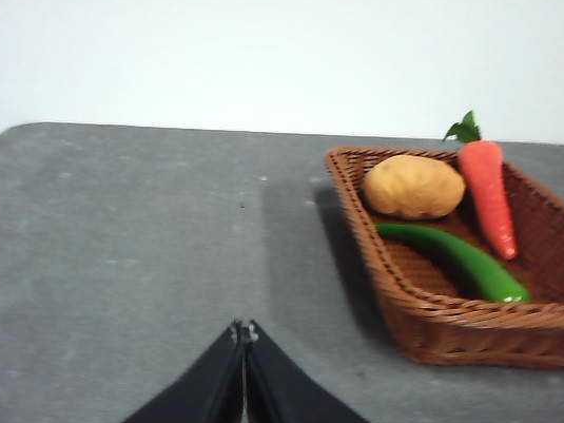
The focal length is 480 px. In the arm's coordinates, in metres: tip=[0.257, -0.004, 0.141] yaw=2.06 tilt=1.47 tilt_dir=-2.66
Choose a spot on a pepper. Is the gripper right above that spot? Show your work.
Pepper: at (454, 261)
Going straight down, the gripper lands: below the image
Offset right in the image ~ 0.172 m
Offset up in the image ~ 0.218 m
Image right, in the arm's axes = (cos(yaw), sin(yaw)) = (cos(2.06), sin(2.06)) = (-0.470, 0.883)
Image up, in the arm's axes = (-sin(yaw), cos(yaw)) = (-0.883, -0.470)
Move = offset right * image right + offset up * image up = 0.172 * (-0.470, 0.883) + 0.218 * (-0.883, -0.470) = (-0.273, 0.049) m
Goal = tip + move = (0.257, -0.004) + (-0.273, 0.049) = (-0.016, 0.045) m
Distance to move = sqrt((-0.273)**2 + 0.049**2) = 0.277 m
Lined up (within 0.02 m)? 0.277 >= 0.02, so no
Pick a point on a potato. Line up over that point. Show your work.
Potato: at (412, 186)
Going straight down, the gripper lands: below the image
Offset right in the image ~ 0.165 m
Offset up in the image ~ 0.318 m
Image right, in the arm's axes = (cos(yaw), sin(yaw)) = (cos(2.06), sin(2.06)) = (-0.470, 0.883)
Image up, in the arm's axes = (-sin(yaw), cos(yaw)) = (-0.883, -0.470)
Move = offset right * image right + offset up * image up = 0.165 * (-0.470, 0.883) + 0.318 * (-0.883, -0.470) = (-0.358, -0.004) m
Goal = tip + move = (0.257, -0.004) + (-0.358, -0.004) = (-0.101, -0.008) m
Distance to move = sqrt((-0.358)**2 + (-0.004)**2) = 0.358 m
Lined up before the move (within 0.02 m)? 0.358 >= 0.02, so no
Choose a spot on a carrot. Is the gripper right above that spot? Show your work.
Carrot: at (488, 195)
Going straight down, the gripper lands: below the image
Offset right in the image ~ 0.235 m
Offset up in the image ~ 0.312 m
Image right, in the arm's axes = (cos(yaw), sin(yaw)) = (cos(2.06), sin(2.06)) = (-0.470, 0.883)
Image up, in the arm's axes = (-sin(yaw), cos(yaw)) = (-0.883, -0.470)
Move = offset right * image right + offset up * image up = 0.235 * (-0.470, 0.883) + 0.312 * (-0.883, -0.470) = (-0.386, 0.061) m
Goal = tip + move = (0.257, -0.004) + (-0.386, 0.061) = (-0.129, 0.057) m
Distance to move = sqrt((-0.386)**2 + 0.061**2) = 0.391 m
Lined up (within 0.02 m)? 0.391 >= 0.02, so no
